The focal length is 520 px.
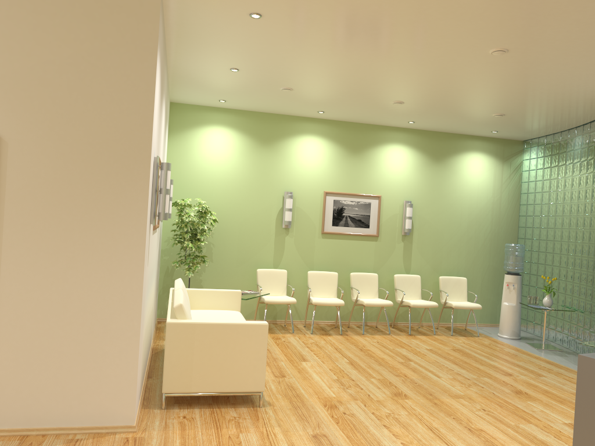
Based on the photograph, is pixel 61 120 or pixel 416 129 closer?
pixel 61 120

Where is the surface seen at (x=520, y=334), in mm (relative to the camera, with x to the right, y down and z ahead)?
(3725, 1865, 8590)

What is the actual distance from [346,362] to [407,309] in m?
2.92

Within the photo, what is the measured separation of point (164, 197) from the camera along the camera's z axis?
428 cm

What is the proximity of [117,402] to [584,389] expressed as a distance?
3.08 metres

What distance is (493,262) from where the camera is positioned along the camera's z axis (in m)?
9.14

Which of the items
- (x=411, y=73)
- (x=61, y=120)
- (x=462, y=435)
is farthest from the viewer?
(x=411, y=73)

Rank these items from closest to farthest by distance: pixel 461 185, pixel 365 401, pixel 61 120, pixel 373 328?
pixel 61 120
pixel 365 401
pixel 373 328
pixel 461 185

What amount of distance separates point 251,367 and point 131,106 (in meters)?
2.38

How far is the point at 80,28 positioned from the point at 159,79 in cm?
78

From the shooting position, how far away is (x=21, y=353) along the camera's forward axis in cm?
368

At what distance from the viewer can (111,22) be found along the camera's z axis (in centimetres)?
378

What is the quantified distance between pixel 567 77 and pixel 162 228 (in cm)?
570

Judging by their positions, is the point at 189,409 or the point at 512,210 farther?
the point at 512,210

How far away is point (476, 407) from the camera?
4855 millimetres

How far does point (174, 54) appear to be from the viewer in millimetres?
5519

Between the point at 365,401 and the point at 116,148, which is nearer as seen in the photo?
the point at 116,148

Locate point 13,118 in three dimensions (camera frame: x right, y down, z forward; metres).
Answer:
(-2.01, -0.74, 3.64)

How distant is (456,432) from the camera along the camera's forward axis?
422cm

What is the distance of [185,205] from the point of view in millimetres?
6980

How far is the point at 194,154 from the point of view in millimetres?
7939

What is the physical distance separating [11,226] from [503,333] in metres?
7.24

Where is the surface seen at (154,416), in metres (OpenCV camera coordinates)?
(-1.16, 1.57, 4.17)
